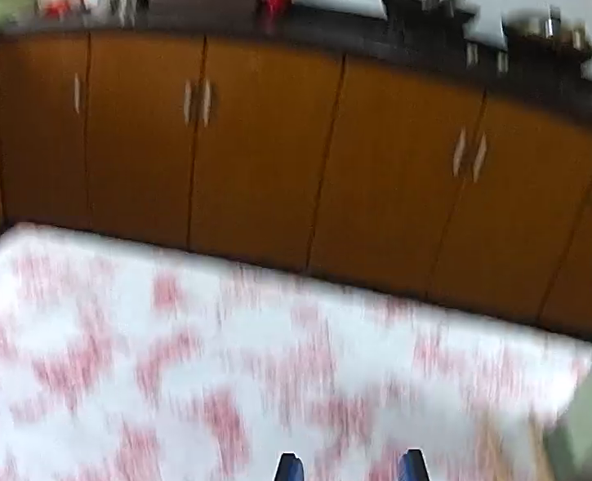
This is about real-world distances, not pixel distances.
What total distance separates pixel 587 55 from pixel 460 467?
148.0 cm

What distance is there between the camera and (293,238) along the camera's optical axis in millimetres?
1501

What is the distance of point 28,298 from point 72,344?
68 millimetres

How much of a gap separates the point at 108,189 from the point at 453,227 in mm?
1057

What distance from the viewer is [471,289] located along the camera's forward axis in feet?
4.82

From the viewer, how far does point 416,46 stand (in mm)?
1365

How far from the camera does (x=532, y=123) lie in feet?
4.02

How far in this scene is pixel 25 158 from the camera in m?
1.52

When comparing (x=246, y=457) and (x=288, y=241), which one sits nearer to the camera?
(x=246, y=457)

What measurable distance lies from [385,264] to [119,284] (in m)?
1.19

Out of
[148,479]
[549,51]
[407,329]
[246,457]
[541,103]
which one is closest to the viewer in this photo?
[148,479]

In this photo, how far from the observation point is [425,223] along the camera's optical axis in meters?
1.40

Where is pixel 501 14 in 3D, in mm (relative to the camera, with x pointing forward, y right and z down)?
(1598, 703, -857)

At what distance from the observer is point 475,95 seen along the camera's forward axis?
1229 mm

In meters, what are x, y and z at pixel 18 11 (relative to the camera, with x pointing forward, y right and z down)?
(1.597, -1.076, -0.934)

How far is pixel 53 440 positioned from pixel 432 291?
1380 mm

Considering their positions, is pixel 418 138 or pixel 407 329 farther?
pixel 418 138

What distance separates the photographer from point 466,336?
36.1cm

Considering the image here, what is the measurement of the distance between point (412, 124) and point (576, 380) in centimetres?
105.1

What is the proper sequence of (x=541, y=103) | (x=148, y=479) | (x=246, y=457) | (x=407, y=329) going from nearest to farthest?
1. (x=148, y=479)
2. (x=246, y=457)
3. (x=407, y=329)
4. (x=541, y=103)

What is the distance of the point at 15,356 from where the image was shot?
0.28 metres

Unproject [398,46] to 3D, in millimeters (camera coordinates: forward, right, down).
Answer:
(1357, 276, -568)

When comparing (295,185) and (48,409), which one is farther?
(295,185)
